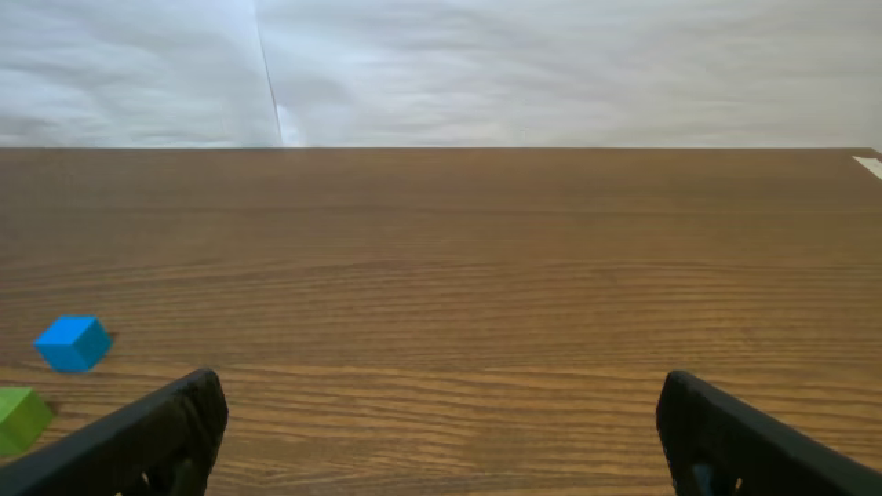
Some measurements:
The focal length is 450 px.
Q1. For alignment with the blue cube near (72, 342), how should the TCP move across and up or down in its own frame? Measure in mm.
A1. Left 245 mm; down 118 mm

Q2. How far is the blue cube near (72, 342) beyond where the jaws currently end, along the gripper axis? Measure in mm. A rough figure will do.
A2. 154 mm

